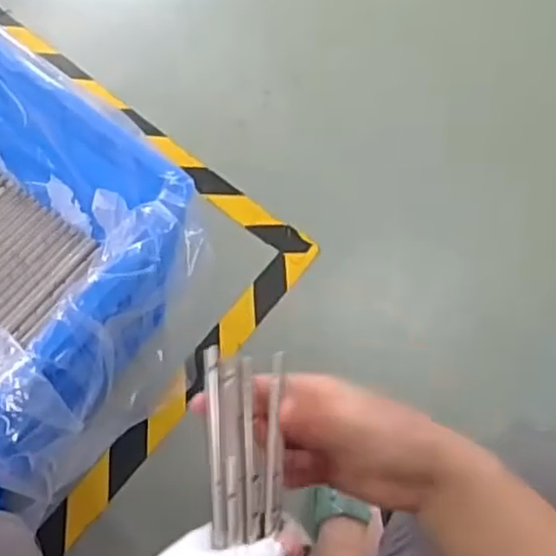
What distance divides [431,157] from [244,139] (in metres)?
0.297

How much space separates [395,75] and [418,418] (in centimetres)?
98.2

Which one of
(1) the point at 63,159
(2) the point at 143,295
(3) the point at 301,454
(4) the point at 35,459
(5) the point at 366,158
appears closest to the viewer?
(3) the point at 301,454

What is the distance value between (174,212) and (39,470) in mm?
258

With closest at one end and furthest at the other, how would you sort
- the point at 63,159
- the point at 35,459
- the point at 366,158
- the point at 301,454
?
the point at 301,454, the point at 35,459, the point at 63,159, the point at 366,158

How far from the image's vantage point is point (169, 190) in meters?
0.611

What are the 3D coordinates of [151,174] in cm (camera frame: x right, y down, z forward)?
(-12.0, -9.7, 62.2)

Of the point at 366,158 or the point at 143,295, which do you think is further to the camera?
the point at 366,158

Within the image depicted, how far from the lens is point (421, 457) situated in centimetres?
36.1

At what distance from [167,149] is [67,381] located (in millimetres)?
534

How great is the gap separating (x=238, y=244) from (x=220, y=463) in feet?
2.020

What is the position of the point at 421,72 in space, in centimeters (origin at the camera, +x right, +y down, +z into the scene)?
(24.0, -35.8, 126.5)

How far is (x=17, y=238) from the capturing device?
665 mm

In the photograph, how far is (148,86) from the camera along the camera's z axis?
1.061 metres

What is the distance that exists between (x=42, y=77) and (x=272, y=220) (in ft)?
1.480

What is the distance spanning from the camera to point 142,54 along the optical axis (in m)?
1.089

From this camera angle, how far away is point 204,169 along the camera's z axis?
1019mm

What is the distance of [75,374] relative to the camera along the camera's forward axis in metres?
0.542

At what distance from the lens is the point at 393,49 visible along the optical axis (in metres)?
1.287

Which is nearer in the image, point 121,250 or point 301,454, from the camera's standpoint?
point 301,454

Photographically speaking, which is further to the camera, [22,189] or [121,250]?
[22,189]

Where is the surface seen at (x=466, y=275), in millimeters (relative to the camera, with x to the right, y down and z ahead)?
(323, -1, 1263)

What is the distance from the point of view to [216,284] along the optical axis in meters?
0.920
